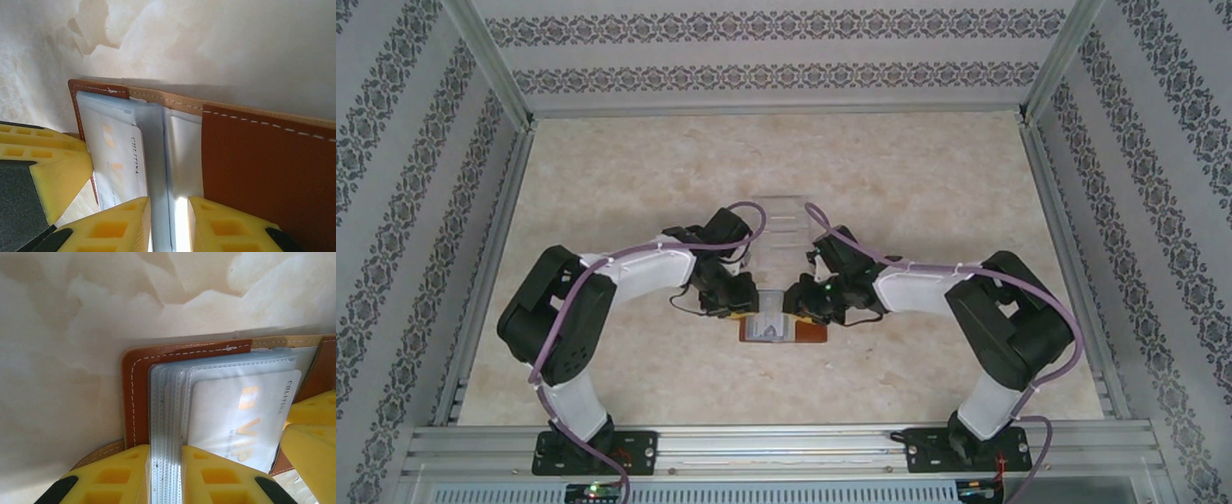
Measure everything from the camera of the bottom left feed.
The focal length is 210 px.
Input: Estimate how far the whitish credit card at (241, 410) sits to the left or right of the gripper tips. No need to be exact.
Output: It's 3 centimetres right.
